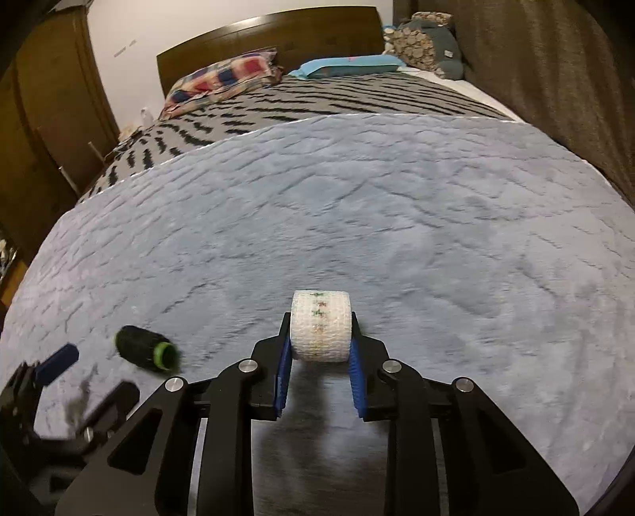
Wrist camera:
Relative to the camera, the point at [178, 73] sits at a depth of 1.014 m.
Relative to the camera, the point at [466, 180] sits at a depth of 0.225 m.
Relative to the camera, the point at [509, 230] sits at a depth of 0.168 m.
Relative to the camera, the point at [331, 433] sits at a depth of 0.098 m.
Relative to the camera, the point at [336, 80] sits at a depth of 0.828 m.
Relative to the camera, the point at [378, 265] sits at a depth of 0.162 m.
